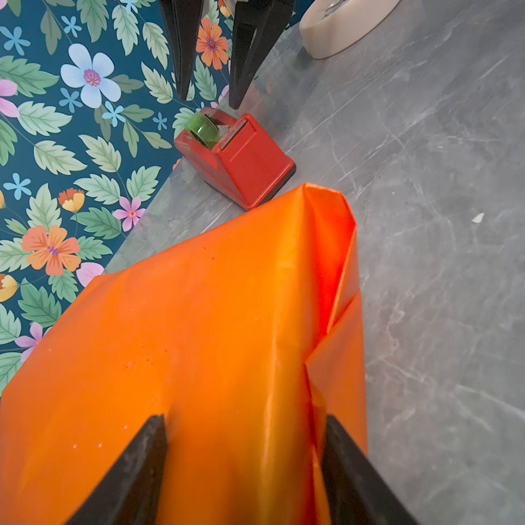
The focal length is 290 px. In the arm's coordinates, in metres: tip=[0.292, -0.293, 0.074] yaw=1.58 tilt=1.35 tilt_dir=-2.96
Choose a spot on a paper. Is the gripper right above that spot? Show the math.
Paper: at (181, 340)
Going straight down, the gripper lands at: (241, 434)
Error right in the picture ≈ -0.017 m
Error up in the picture ≈ 0.031 m
Picture right, in the arm's axes = (cos(yaw), sin(yaw)) = (cos(1.58), sin(1.58)) = (-0.009, 1.000)
Picture up, in the arm's axes = (-sin(yaw), cos(yaw)) = (-1.000, -0.009)
Move = error right · picture right + error up · picture up = -0.017 · (-0.009, 1.000) + 0.031 · (-1.000, -0.009) = (-0.031, -0.017) m
Goal = tip + move = (0.292, -0.293) + (-0.031, -0.017) = (0.261, -0.310) m
Distance to move = √((-0.031)² + (-0.017)²) = 0.035 m
Lined up (within 0.02 m)? 0.035 ≥ 0.02, so no
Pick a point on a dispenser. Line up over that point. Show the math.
Dispenser: at (240, 159)
Going straight down, the gripper lands at: (241, 434)
Error right in the picture ≈ -0.005 m
Error up in the picture ≈ 0.212 m
Picture right, in the arm's axes = (cos(yaw), sin(yaw)) = (cos(1.58), sin(1.58)) = (-0.009, 1.000)
Picture up, in the arm's axes = (-sin(yaw), cos(yaw)) = (-1.000, -0.009)
Move = error right · picture right + error up · picture up = -0.005 · (-0.009, 1.000) + 0.212 · (-1.000, -0.009) = (-0.212, -0.007) m
Goal = tip + move = (0.292, -0.293) + (-0.212, -0.007) = (0.080, -0.300) m
Distance to move = √((-0.212)² + (-0.007)²) = 0.212 m
Lined up before the move (within 0.02 m)? 0.212 ≥ 0.02, so no
